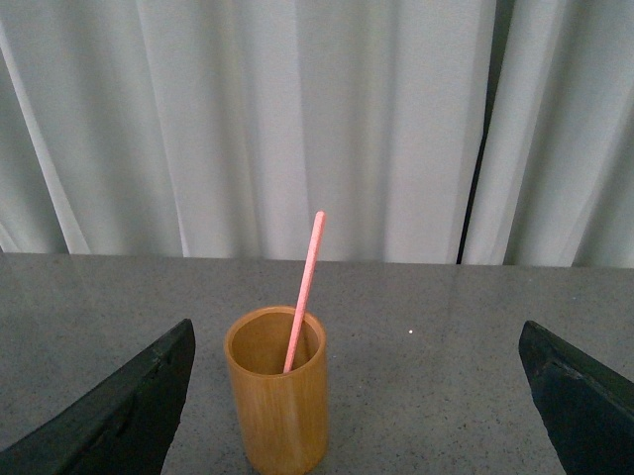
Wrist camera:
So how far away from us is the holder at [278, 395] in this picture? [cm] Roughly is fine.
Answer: 29
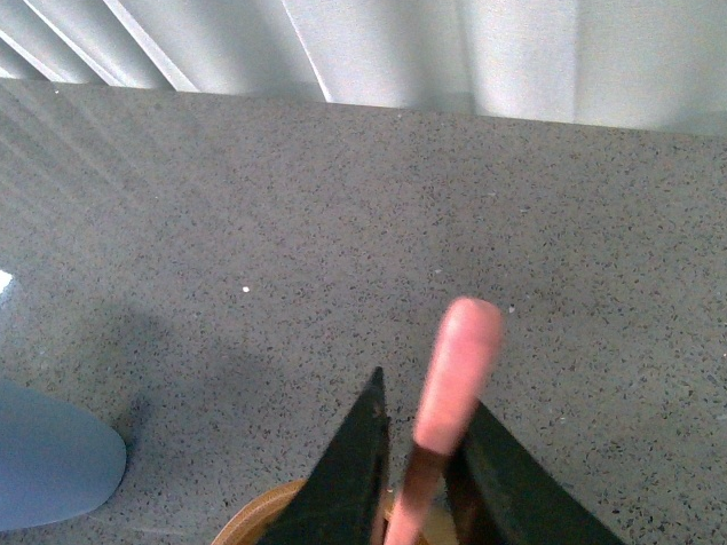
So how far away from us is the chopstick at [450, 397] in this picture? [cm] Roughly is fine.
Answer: 7
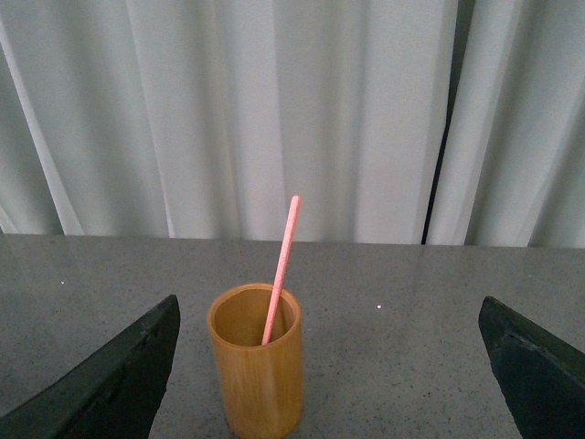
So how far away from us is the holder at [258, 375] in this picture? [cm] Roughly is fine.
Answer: 29
